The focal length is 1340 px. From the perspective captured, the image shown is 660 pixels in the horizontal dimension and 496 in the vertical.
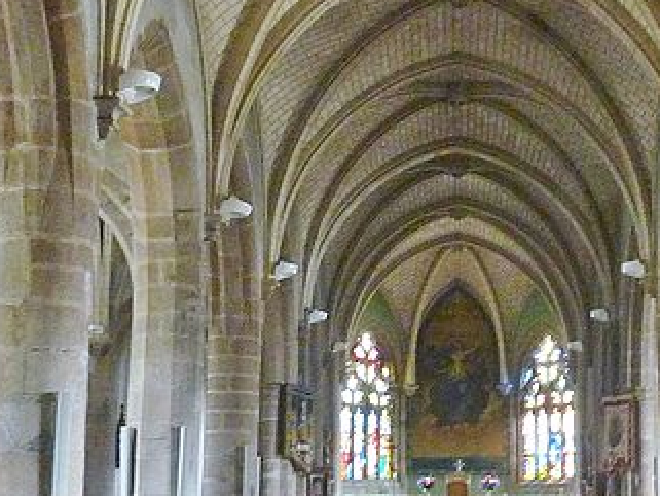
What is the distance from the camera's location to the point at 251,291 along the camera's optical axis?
21358mm

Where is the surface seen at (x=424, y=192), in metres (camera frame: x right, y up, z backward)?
(2.34, 1.36, -32.97)

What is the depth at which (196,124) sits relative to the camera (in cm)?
1685

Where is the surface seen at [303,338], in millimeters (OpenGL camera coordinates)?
(-546, -1911, -28299)

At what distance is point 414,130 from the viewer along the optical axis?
27899 millimetres

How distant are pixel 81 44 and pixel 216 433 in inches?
378

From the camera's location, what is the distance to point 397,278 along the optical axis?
41878 mm

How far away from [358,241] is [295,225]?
24.1ft

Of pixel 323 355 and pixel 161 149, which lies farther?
pixel 323 355

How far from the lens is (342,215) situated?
1117 inches

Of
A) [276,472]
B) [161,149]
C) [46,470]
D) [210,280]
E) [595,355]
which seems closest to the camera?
[46,470]

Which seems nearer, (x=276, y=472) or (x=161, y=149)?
(x=161, y=149)

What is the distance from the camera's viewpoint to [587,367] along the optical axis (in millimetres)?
33487

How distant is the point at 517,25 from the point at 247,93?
5.91m

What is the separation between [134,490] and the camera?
15470 mm

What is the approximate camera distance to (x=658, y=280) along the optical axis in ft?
65.9

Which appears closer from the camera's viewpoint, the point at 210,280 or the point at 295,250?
the point at 210,280

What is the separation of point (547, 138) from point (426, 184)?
6381 millimetres

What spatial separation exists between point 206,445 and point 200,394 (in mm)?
3314

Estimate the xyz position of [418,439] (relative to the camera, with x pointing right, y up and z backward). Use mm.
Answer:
(2820, -6089, -42337)

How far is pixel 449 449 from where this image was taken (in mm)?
42112

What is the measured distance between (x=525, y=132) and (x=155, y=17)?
539 inches

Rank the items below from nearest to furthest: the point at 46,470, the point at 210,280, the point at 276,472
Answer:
the point at 46,470 → the point at 210,280 → the point at 276,472
